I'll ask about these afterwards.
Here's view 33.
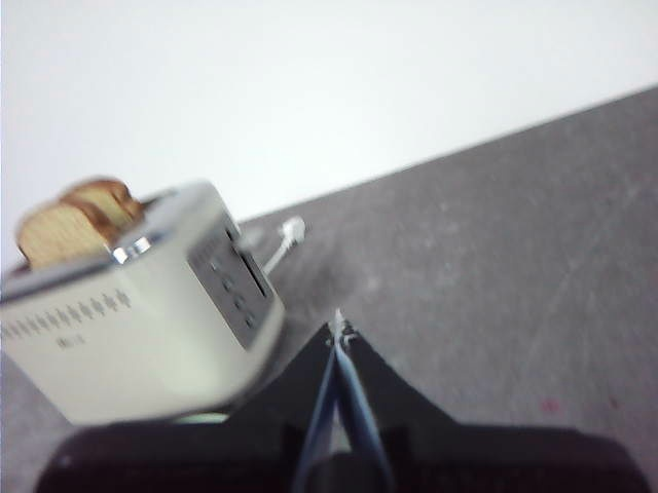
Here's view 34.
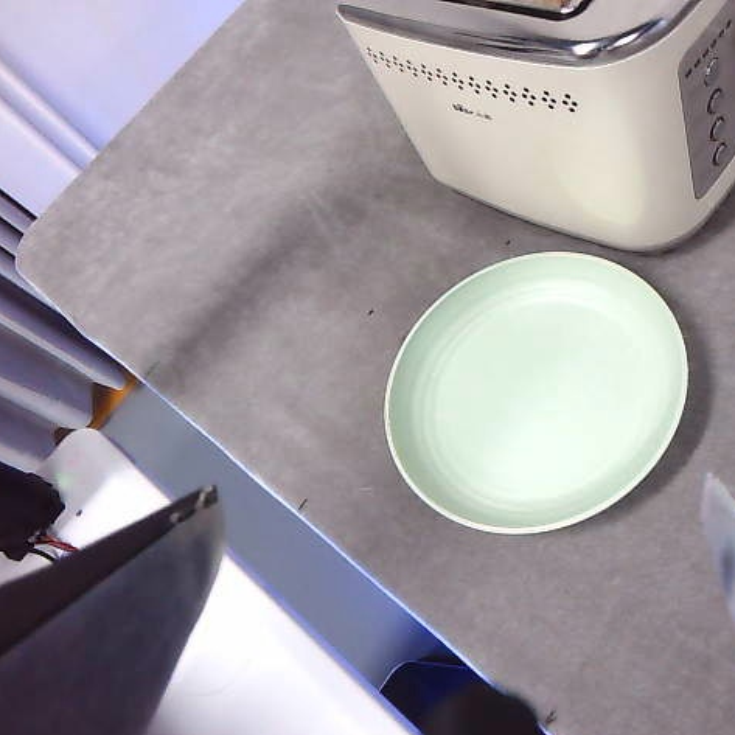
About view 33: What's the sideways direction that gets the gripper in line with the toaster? left
